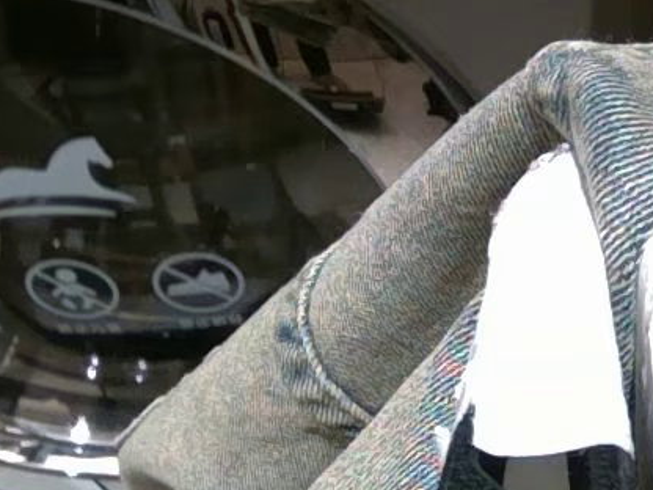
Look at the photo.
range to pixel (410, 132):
53 centimeters.
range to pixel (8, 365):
72 centimeters.
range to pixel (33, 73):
53 centimeters.
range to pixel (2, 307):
67 centimeters.
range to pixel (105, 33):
51 centimeters.
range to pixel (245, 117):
54 centimeters.
